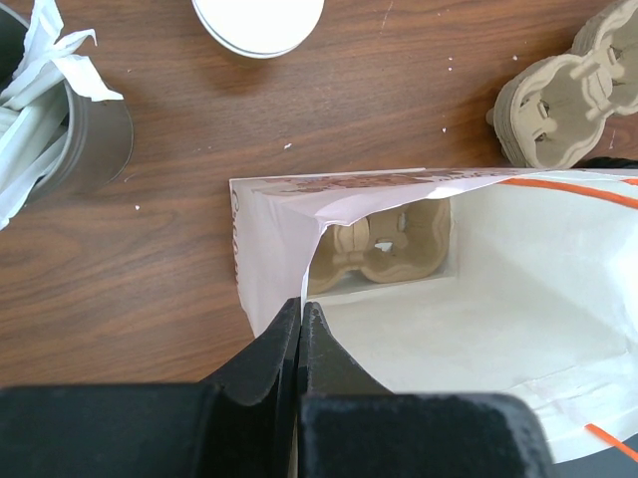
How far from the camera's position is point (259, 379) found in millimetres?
76

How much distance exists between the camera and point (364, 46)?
1.259ft

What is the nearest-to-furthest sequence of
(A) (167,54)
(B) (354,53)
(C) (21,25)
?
(C) (21,25)
(A) (167,54)
(B) (354,53)

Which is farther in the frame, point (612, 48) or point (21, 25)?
point (612, 48)

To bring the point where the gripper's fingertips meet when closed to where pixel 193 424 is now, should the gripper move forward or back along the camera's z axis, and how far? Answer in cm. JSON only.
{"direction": "back", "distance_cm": 11.4}

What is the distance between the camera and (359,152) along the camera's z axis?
1.322ft

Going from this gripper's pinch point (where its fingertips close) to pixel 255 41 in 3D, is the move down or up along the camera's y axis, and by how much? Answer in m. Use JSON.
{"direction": "up", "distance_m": 0.160}

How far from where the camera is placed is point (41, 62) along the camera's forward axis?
0.167m

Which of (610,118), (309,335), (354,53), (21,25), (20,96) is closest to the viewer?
(309,335)

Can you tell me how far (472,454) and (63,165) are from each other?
0.238 metres

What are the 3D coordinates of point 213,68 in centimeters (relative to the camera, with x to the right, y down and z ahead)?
(-10.1, -15.8, 35.0)

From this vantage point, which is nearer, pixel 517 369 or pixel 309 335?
pixel 309 335

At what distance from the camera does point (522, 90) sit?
36.7 cm

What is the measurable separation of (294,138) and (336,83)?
6.9 cm

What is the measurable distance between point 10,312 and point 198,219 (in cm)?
18.3

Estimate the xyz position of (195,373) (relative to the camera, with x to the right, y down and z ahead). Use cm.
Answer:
(-13.4, 13.6, 40.0)

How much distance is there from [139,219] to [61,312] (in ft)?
0.365

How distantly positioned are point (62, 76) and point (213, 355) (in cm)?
29.5

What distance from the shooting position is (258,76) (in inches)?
14.24

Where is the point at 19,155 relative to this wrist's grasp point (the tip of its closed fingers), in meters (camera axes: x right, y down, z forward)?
(-0.157, -0.071, 0.059)

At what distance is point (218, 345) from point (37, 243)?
18.9 cm

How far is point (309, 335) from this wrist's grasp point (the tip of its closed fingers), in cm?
4.4

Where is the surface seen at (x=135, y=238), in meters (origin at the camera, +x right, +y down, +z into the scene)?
(-0.177, -0.003, 0.359)

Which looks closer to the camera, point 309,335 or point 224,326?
point 309,335

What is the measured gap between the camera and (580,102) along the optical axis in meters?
0.398

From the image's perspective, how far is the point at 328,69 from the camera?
1.241 feet

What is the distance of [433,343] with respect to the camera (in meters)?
0.277
